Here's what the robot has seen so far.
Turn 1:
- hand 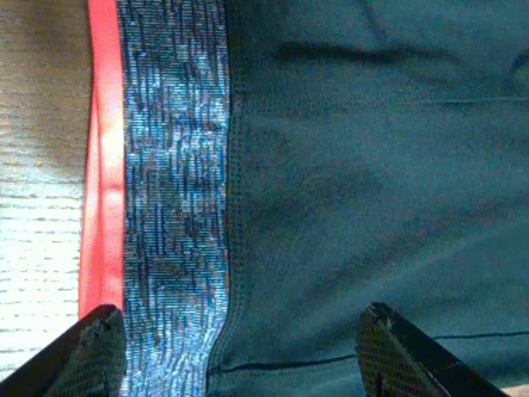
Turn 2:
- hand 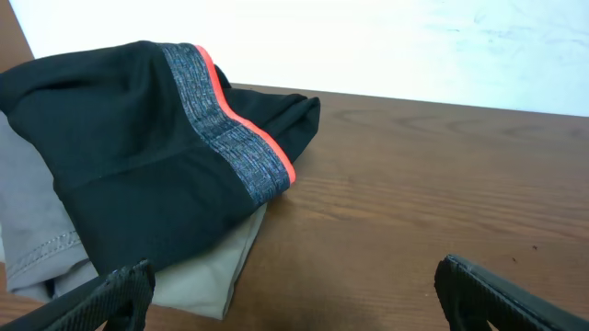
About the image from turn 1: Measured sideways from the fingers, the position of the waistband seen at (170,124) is 2.6 cm to the left.
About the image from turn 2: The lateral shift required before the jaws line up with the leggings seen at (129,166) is 11.0 cm to the left.
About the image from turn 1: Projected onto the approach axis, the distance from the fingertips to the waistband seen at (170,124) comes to 8.7 cm.
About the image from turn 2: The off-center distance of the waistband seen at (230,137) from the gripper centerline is 5.1 cm to the left.
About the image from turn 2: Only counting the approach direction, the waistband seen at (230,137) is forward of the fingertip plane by 14.9 cm.
